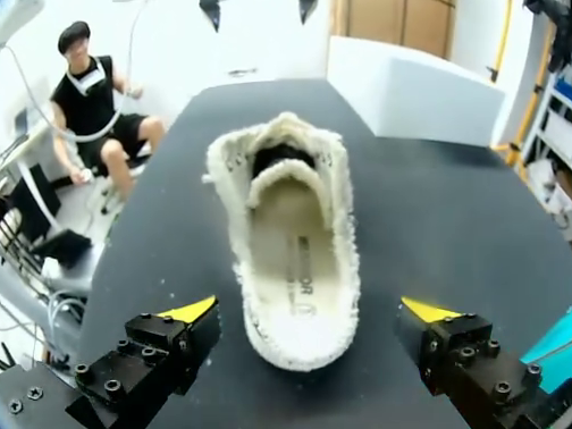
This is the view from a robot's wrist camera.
Prompt: Say which is nearer to the lens: point x=494, y=213 or point x=396, y=308.
Response: Point x=396, y=308.

Prompt: Of the two, point x=394, y=142 and point x=368, y=26, which one is farther back?
Response: Farther: point x=368, y=26

Prompt: Tell me how far into the scene point x=271, y=178 sits, measured from the camera.
Response: About 150 mm from the camera.

Prompt: How far from the camera would you say point x=448, y=289 is?
Response: 169 mm, roughly.

Prompt: Estimate how far from the lens point x=330, y=400 is.
Response: Estimated at 120 mm.

Prompt: How far from point x=394, y=142 is point x=396, y=308?
Response: 285 mm

